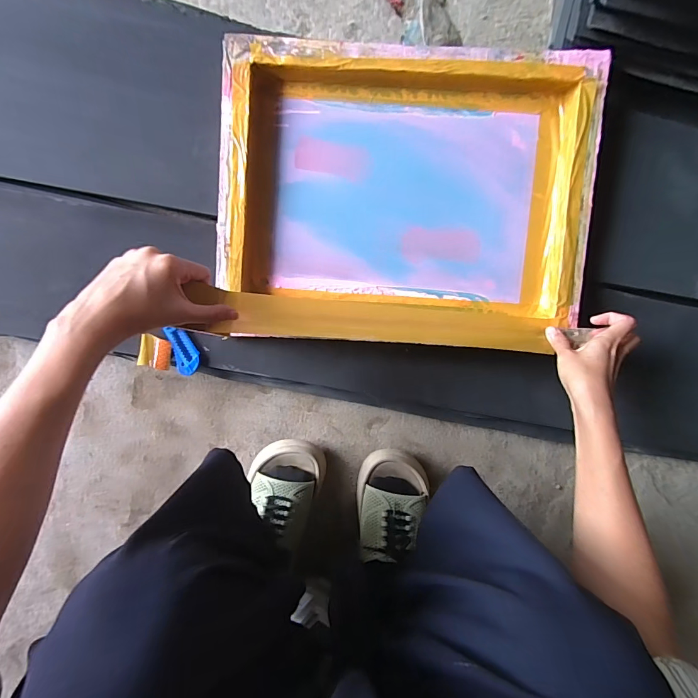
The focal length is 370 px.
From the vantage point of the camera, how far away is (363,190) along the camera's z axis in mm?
485

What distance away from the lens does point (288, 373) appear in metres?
0.518

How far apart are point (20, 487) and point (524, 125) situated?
24.97 inches

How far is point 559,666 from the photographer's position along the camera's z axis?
195 mm

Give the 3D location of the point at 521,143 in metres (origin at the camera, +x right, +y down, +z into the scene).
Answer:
(0.223, -0.266, 0.479)

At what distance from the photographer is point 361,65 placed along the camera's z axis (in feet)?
1.480

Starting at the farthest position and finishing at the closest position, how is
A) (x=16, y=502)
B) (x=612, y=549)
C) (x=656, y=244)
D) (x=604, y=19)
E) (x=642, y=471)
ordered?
(x=642, y=471) → (x=656, y=244) → (x=604, y=19) → (x=612, y=549) → (x=16, y=502)

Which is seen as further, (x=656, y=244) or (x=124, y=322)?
(x=656, y=244)

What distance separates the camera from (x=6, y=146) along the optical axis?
0.480m

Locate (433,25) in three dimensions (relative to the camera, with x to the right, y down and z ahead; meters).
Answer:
(0.120, -0.458, 0.525)

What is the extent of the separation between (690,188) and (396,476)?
0.569 meters

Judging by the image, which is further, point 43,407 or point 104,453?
point 104,453

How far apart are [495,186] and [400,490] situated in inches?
16.98

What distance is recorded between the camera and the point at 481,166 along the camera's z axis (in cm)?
47.9

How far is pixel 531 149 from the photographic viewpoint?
478 mm

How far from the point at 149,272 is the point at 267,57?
12.89 inches

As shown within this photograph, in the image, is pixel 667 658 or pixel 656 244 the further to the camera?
pixel 656 244

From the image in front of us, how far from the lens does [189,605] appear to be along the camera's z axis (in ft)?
0.951

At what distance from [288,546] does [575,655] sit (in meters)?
0.364

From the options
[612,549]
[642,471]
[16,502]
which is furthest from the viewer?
[642,471]

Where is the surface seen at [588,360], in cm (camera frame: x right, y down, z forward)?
(25.6, 1.2, 39.6)

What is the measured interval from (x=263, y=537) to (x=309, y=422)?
165 mm

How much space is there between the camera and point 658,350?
1.885ft
